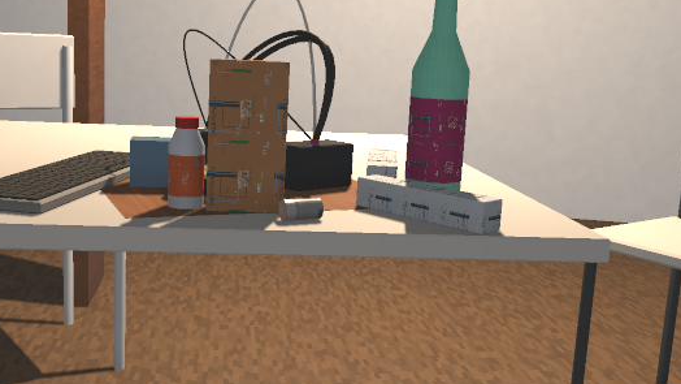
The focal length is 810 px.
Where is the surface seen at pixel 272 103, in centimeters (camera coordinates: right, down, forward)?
(-8.4, -10.9, 99.1)

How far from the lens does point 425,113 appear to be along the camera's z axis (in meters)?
1.063

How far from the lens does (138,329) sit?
7.764 ft

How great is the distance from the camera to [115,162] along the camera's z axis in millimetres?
1247

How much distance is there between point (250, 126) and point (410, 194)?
0.725 feet

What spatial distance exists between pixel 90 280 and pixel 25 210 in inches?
66.40

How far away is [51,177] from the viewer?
1085 millimetres

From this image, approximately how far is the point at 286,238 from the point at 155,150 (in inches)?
12.21

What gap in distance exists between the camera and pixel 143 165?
3.737 ft

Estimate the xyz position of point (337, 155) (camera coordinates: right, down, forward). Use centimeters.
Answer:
(-0.5, -5.5, 121.9)

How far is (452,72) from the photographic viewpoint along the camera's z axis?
1050 mm

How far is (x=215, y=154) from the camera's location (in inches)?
39.20

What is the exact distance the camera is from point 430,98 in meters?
1.057

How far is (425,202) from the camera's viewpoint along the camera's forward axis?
102.1 cm

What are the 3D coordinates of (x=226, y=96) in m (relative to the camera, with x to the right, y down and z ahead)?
(-0.140, -0.117, 0.984)

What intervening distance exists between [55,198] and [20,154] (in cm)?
46.7
